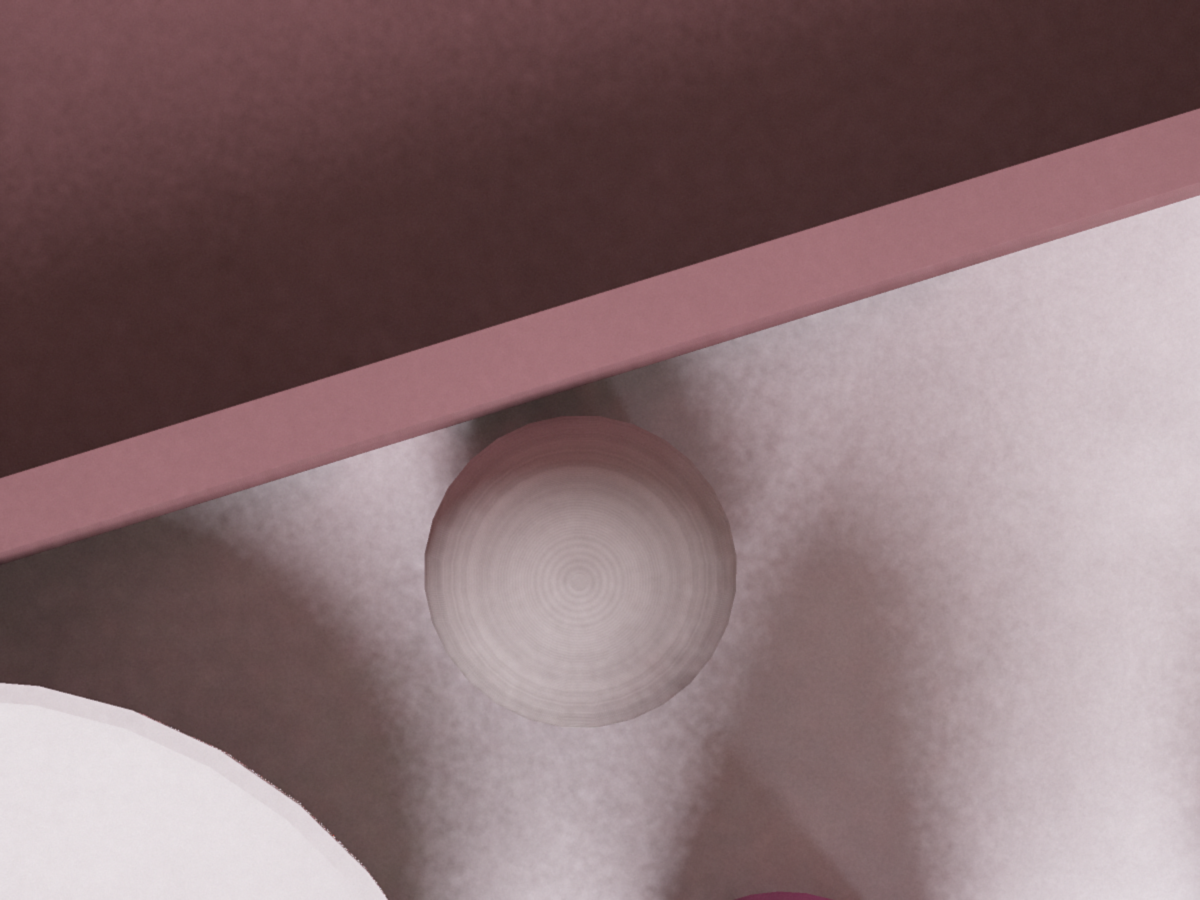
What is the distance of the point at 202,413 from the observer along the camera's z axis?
35.9 centimetres

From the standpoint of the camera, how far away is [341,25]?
0.36 meters

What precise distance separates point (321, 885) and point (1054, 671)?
138 millimetres

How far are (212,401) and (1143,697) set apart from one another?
17.9 centimetres

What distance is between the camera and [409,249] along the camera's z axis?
35.9 cm

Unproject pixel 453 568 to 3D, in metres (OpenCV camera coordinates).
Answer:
(-0.024, 0.019, 0.319)

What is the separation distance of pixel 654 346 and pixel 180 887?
14.3 centimetres

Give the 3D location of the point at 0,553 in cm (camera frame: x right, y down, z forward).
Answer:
(-9.0, 1.5, 29.4)

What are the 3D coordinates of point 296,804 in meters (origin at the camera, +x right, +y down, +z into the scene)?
(-0.047, 0.055, 0.305)

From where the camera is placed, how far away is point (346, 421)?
0.942ft

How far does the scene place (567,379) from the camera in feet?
0.98

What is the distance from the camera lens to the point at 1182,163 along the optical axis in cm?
28.7

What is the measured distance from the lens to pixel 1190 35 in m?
0.36

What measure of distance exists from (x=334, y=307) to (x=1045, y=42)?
0.454 feet

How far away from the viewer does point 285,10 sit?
0.36 metres

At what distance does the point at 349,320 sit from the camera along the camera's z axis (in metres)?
0.36

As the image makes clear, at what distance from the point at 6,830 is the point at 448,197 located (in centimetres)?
13.9

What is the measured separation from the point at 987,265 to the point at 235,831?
0.554ft
